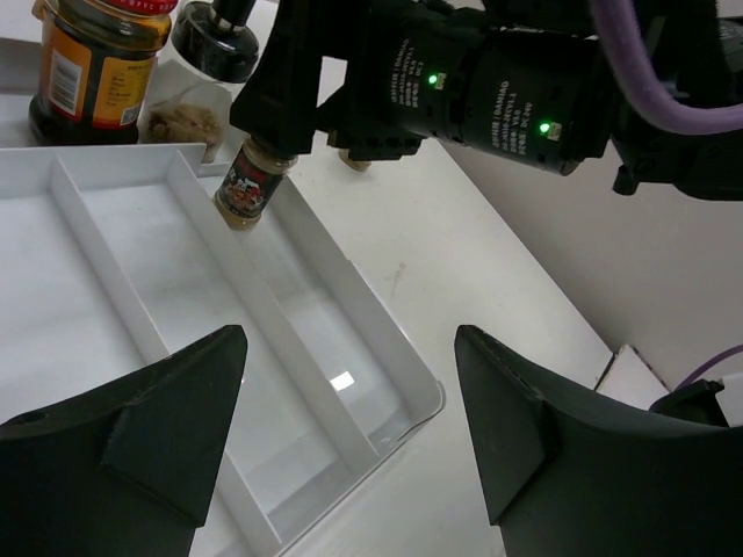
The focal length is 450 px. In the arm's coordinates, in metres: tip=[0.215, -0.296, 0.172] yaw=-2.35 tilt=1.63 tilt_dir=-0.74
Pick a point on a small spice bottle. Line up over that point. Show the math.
Small spice bottle: at (246, 187)
Where the gripper would land: (198, 483)
Gap right in the image ≈ -0.030 m (as if seen from straight overhead; perspective puts the point's pixel right of the landing spot)
Gap up in the image ≈ 0.188 m
Image right, in the arm's axes = (cos(yaw), sin(yaw)) = (cos(-2.35), sin(-2.35)) = (-0.703, -0.711)
Image up, in the arm's axes = (-sin(yaw), cos(yaw)) = (0.711, -0.703)
Move = gap right * image right + gap up * image up = -0.030 * (-0.703, -0.711) + 0.188 * (0.711, -0.703) = (0.155, -0.111) m
Target = tip + move = (0.215, -0.296) + (0.155, -0.111) = (0.370, -0.407) m
Length of the move = sqrt(0.155^2 + (-0.111)^2) = 0.191 m
Lined up already (within 0.02 m)? 0.191 >= 0.02, so no
